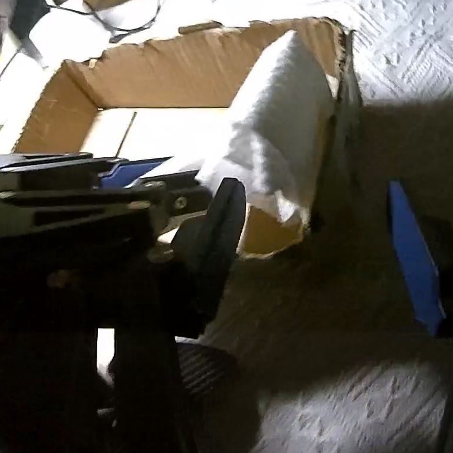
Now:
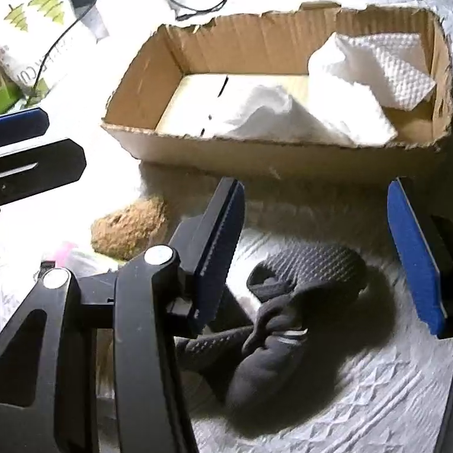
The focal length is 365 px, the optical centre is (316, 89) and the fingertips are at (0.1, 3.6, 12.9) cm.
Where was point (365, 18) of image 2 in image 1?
[253, 37]
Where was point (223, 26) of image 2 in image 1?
[115, 58]
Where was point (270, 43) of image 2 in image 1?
[161, 73]
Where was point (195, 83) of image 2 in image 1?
[106, 121]
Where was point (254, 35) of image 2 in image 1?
[145, 65]
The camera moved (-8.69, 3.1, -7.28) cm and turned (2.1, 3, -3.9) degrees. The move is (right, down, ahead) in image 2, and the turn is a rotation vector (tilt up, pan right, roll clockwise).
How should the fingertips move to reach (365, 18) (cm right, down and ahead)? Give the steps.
In image 1: (253, 37)
Lens distortion: small
With the camera's turn undone = (253, 37) rotated by (-2.1, -3, 3.9) degrees = (237, 45)
Disparity in x = 237 − 365 = -128 px
Pixels from centre = 237 − 316 = -79 px
Depth = (focal length × move right − pixels from centre × move ahead) ÷ disparity = (365 × (-8.69) − (-79) × (-7.28)) ÷ (-128) = (-3171.85 − 575.12) ÷ (-128) = -3746.97 ÷ (-128) = 29.3 cm
Right of the camera = (x − centre x) × depth ÷ focal length = (365 − 316) × 29.3 ÷ 365 = 3.9 cm
Down from the camera = (y − centre y) × depth ÷ focal length = (18 − 89) × 29.3 ÷ 365 = -5.7 cm
From the fingertips = (right, down, depth) − fingertips = (3.9, -5.7, 29.3) − (0.1, 3.6, 12.9) = (3.8, -9.3, 16.4) cm
Between the fingers? no
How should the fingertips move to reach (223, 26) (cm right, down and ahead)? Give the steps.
In image 1: (115, 58)
Lens distortion: too large to triangulate
Estimated depth ≈ 32.2 cm
Right of the camera ≈ -8.5 cm
Down from the camera ≈ -5.8 cm
From the fingertips = (right, down, depth) − fingertips = (-8.5, -5.8, 32.2) − (0.1, 3.6, 12.9) = (-8.6, -9.4, 19.3) cm
Between the fingers? no
